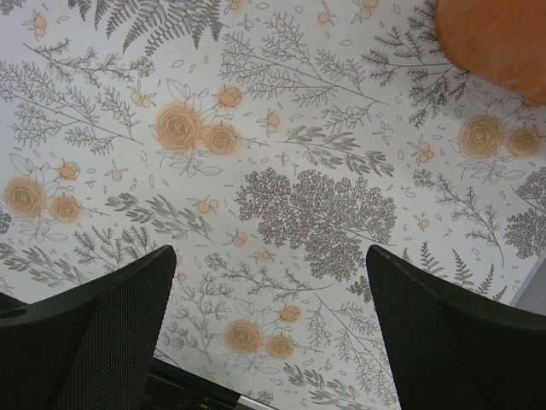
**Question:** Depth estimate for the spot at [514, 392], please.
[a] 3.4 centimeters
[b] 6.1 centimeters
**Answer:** [b] 6.1 centimeters

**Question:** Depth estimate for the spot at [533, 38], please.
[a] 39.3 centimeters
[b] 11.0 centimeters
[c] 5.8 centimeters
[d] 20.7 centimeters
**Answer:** [d] 20.7 centimeters

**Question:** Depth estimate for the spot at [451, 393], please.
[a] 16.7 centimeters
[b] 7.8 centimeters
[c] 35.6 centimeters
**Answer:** [b] 7.8 centimeters

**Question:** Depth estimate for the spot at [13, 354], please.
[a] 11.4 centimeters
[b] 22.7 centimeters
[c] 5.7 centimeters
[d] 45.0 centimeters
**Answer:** [c] 5.7 centimeters

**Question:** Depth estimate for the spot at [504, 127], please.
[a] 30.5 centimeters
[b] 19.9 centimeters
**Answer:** [a] 30.5 centimeters

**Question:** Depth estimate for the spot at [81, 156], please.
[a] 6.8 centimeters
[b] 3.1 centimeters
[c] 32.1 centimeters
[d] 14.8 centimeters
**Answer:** [c] 32.1 centimeters

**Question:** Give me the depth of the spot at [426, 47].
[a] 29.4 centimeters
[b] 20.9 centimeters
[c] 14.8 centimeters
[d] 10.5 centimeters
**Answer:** [a] 29.4 centimeters

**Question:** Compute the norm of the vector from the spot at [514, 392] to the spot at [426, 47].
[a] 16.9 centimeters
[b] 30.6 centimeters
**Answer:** [b] 30.6 centimeters

